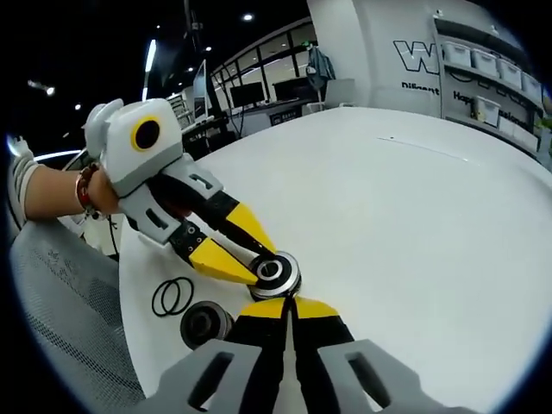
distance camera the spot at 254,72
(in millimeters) It's roughly 3427 mm from the lens.
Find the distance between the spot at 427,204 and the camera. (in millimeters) The depth is 167 mm.
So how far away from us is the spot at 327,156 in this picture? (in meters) It's about 0.324 m away.
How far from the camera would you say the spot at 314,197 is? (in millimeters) The camera is 225 mm from the spot at 314,197.
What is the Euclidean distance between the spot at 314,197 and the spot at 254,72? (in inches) It comes to 184.7 in.
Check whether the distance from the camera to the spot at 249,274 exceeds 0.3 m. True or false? False
